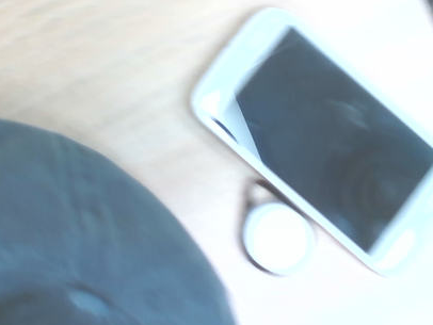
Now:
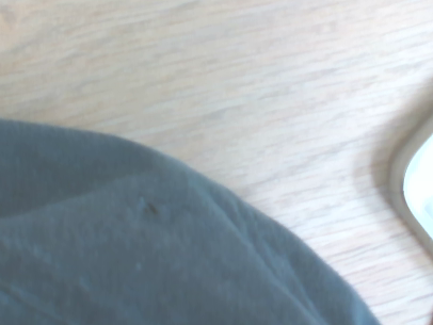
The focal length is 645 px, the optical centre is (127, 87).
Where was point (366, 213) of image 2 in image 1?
[183, 129]
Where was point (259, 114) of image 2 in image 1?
[107, 77]
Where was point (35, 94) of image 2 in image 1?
out of view
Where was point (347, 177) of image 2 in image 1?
[167, 109]
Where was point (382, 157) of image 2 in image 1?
[188, 94]
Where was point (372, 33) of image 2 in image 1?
[170, 21]
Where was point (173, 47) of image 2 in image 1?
[50, 44]
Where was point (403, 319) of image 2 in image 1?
[218, 192]
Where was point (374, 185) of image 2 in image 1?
[186, 111]
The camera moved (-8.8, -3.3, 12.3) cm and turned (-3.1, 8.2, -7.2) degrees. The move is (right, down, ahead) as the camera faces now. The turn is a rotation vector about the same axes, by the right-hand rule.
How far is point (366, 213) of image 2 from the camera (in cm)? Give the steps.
Same point in image 1: (183, 129)
Lens distortion: small
Corrected for the turn = (183, 129) rotated by (3.1, -8.2, 7.2) degrees = (87, 95)
Shift in x = 87 − 366 = -279 px
Pixels from centre = 87 − 127 = -40 px
Depth = (focal length × move right − pixels from centre × move ahead) ÷ shift = (645 × (-8.8) − (-40) × 12.3) ÷ (-279) = (-5676 − (-492)) ÷ (-279) = -5184 ÷ (-279) = 18.6 cm
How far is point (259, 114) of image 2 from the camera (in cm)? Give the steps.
Same point in image 1: (107, 77)
Lens distortion: small
Corrected for the turn = (107, 77) rotated by (3.1, -8.2, 7.2) degrees = (17, 33)
Shift in x = 17 − 259 = -242 px
Pixels from centre = 17 − 127 = -110 px
Depth = (focal length × move right − pixels from centre × move ahead) ÷ shift = (645 × (-8.8) − (-110) × 12.3) ÷ (-242) = (-5676 − (-1353)) ÷ (-242) = -4323 ÷ (-242) = 17.9 cm
